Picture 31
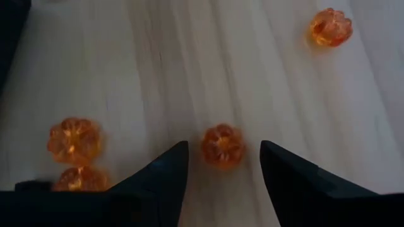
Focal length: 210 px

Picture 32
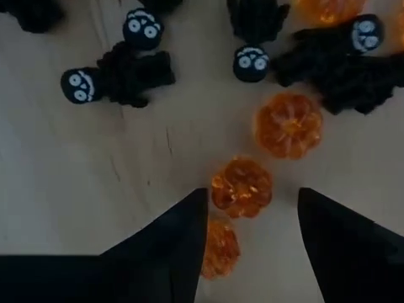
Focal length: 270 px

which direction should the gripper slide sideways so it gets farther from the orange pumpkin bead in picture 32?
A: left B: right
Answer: A
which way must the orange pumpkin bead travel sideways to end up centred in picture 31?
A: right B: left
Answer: A
